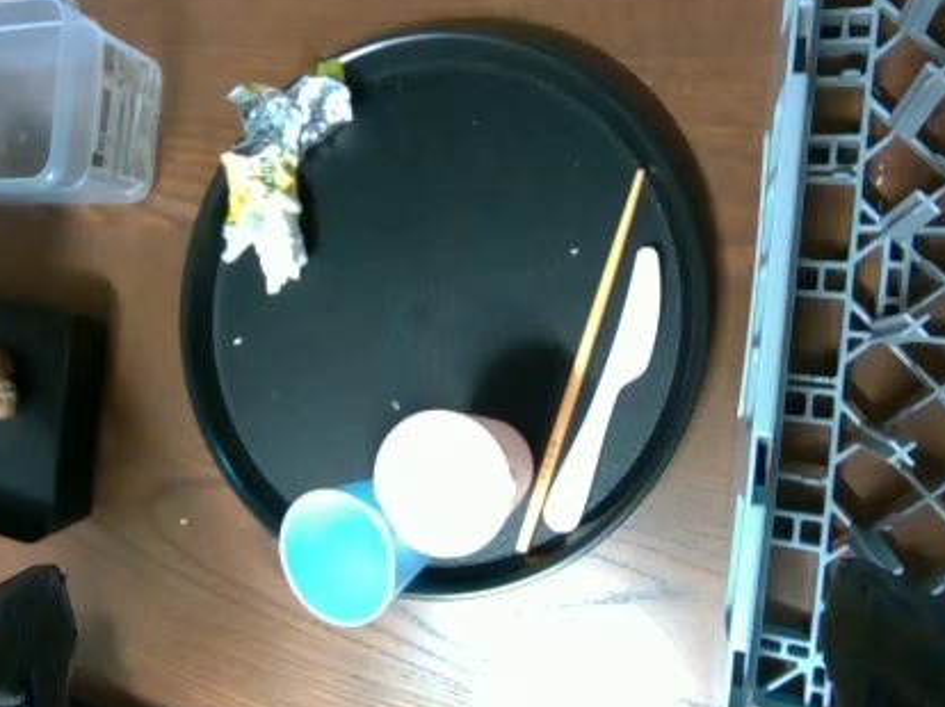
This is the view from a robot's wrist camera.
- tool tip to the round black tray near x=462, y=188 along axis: 40.7 centimetres
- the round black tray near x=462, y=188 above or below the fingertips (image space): Above
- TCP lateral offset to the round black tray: Right by 0.7 centimetres
